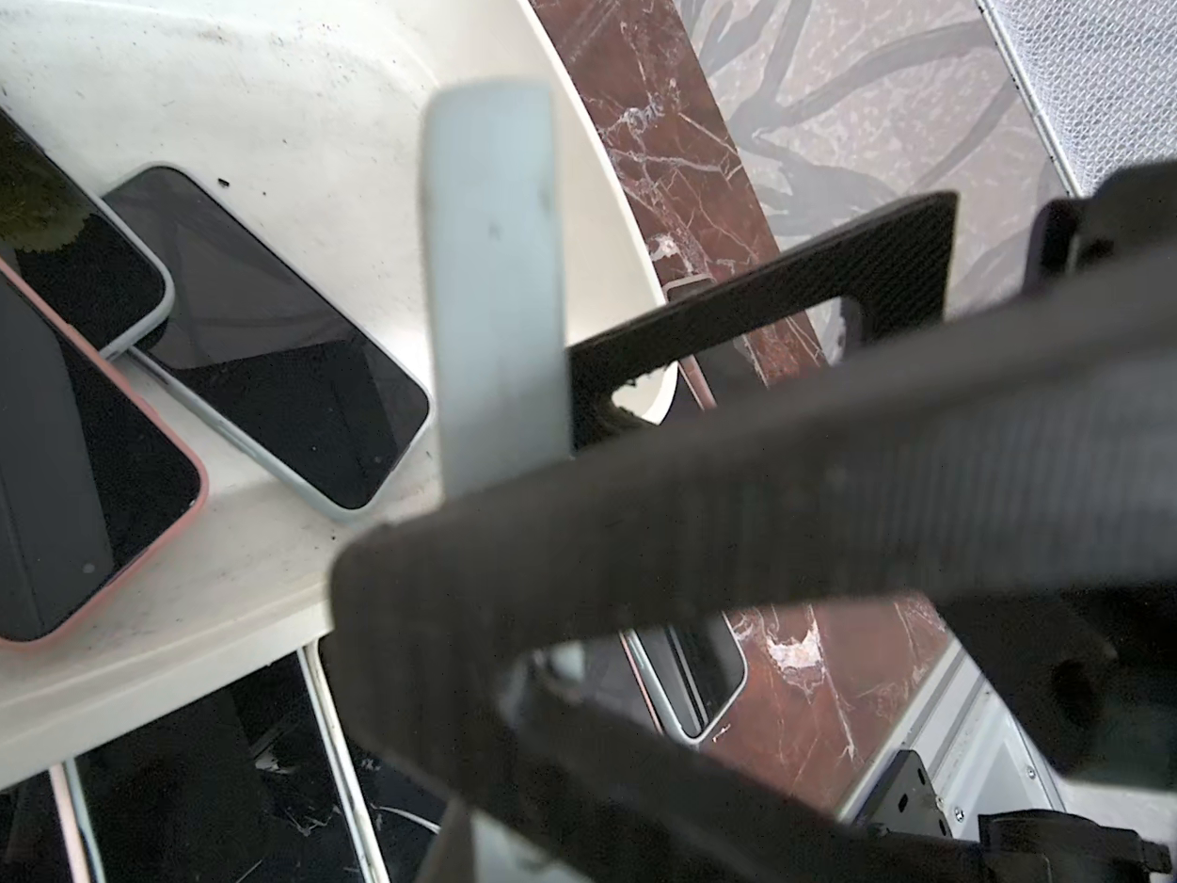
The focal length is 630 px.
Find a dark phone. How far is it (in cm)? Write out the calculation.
Pixel: (257, 344)
Edge pixels: (196, 395), (300, 276)
Size in pixels = sqrt((300 - 196)**2 + (395 - 276)**2) = 158 px
Actual size ~ 6.6 cm
Distance from the camera = focal length * actual size / size in pixels = 630 * 6.6 / 158 = 26.3 cm
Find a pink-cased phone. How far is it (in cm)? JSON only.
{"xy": [93, 602], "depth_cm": 19.6}
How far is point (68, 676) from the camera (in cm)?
19.2
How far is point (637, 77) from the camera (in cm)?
54.0
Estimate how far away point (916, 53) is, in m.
0.556
